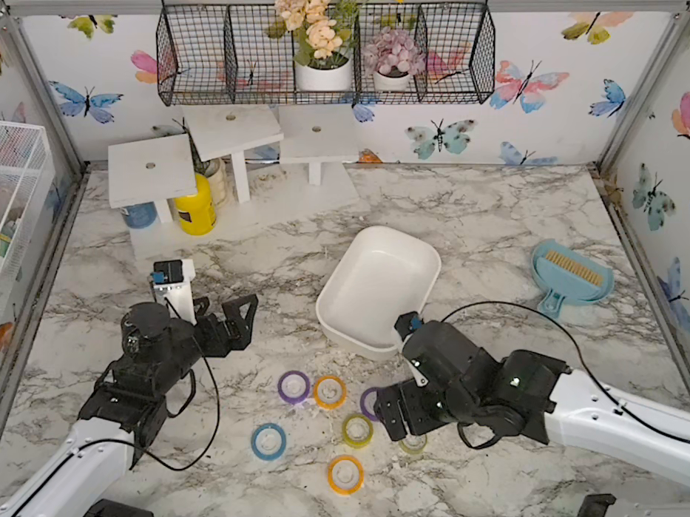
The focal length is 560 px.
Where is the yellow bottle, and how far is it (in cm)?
(195, 214), 104.0 cm
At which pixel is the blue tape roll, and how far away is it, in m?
(255, 449), 0.850 m
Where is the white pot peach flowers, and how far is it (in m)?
(319, 25), 0.820 m
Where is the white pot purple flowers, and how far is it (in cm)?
(394, 55), 88.9 cm
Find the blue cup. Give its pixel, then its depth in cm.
(143, 215), 107.7 cm
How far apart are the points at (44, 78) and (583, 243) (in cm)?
110.8
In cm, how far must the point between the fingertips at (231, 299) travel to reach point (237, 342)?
10.1
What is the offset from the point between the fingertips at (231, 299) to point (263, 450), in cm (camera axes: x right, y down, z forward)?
4.8, 23.3, 0.7
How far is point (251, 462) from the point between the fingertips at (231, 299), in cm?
24.8
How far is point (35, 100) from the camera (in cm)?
108.5
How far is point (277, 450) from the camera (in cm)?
85.0
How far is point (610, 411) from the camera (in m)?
0.511
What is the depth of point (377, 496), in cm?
81.5
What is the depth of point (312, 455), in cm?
85.0
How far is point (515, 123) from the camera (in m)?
1.170
